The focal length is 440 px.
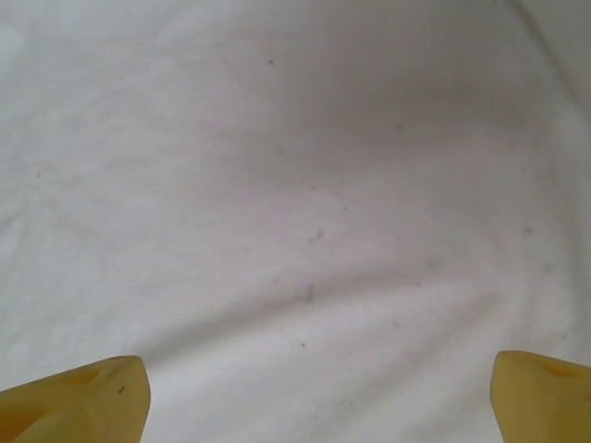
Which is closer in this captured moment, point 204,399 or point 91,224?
point 204,399

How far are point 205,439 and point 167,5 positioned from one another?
0.695 feet

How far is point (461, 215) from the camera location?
15.8 centimetres

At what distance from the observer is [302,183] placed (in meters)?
0.186

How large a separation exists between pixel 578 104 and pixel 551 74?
0.014 m

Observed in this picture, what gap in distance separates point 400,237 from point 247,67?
104mm

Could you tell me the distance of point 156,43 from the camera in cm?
22.1

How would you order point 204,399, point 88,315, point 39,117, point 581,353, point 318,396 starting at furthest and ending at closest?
point 39,117 > point 88,315 > point 204,399 > point 318,396 > point 581,353

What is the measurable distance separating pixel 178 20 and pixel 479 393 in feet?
0.701

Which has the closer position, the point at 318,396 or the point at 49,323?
the point at 318,396

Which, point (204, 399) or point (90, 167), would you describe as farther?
point (90, 167)

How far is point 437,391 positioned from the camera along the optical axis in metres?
0.160

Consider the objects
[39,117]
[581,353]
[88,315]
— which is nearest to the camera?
[581,353]

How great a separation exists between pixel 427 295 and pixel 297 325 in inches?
2.21

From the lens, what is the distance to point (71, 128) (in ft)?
0.805

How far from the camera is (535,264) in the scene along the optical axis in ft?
0.484

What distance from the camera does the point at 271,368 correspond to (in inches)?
7.47

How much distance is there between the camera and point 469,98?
0.517 feet

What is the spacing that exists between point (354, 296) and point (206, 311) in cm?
7.2

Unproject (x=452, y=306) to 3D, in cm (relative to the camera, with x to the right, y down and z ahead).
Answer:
(5.8, 3.1, 15.9)

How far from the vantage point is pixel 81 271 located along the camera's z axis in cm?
23.9

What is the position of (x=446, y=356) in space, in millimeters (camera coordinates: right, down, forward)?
(56, 50, 159)

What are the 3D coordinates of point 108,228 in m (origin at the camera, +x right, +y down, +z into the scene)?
(-0.098, 0.004, 0.231)
